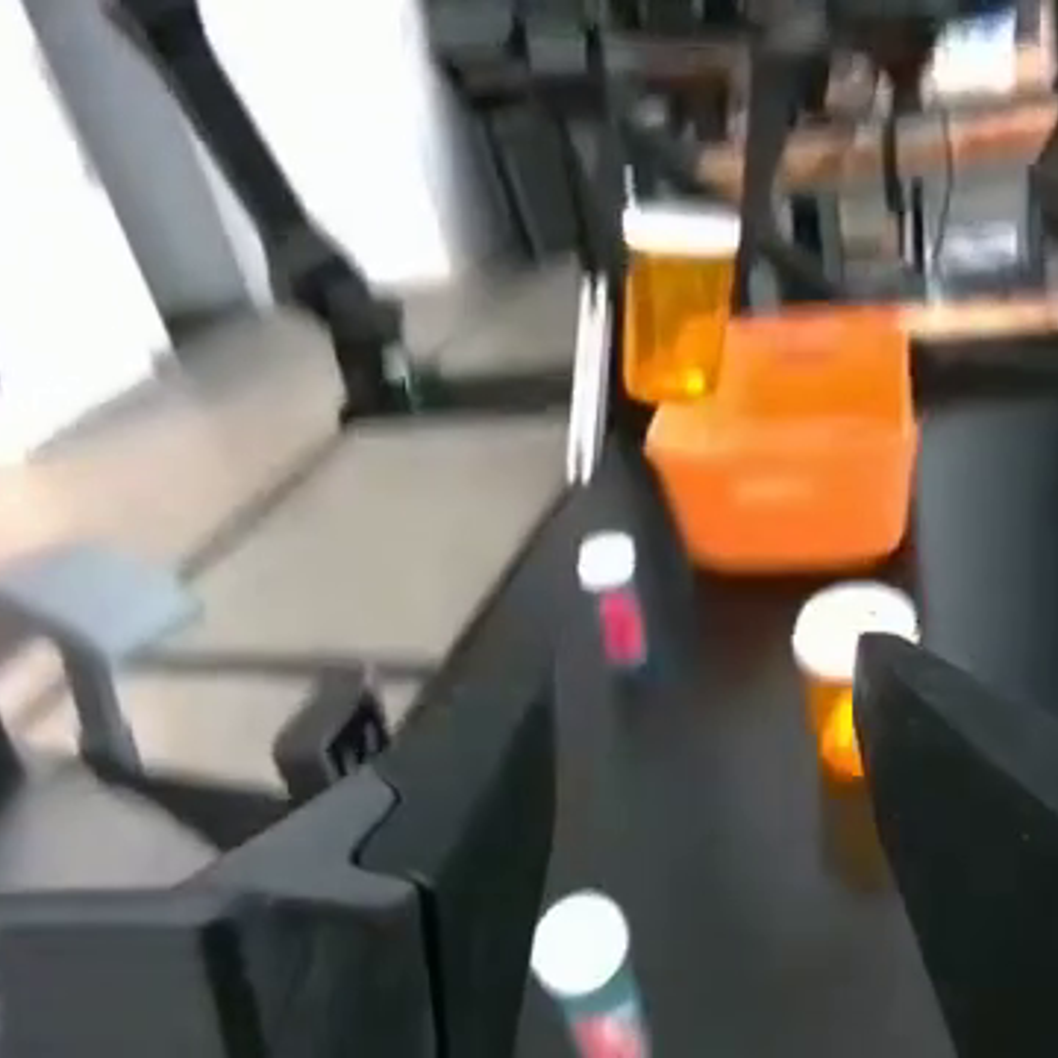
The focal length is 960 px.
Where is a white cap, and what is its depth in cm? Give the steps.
Pixel: (577, 950)
Endpoints: (580, 891), (580, 994)
Apparent span = 994 - 891 = 103 px
Actual span ≈ 2.7 cm
Distance = focal length × actual span / apparent span = 960 × 2.7 / 103 = 25.2 cm
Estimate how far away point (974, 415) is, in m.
0.555
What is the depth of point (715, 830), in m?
0.338
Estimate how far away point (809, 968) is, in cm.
28.7
